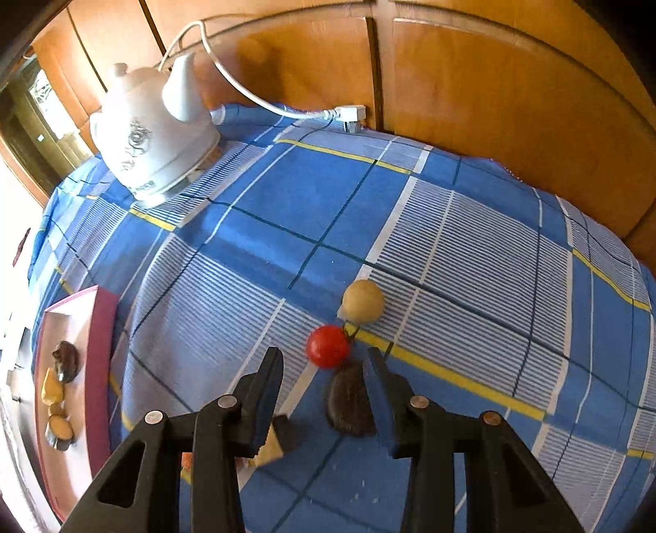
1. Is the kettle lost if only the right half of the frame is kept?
Yes.
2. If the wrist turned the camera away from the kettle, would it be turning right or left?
Right.
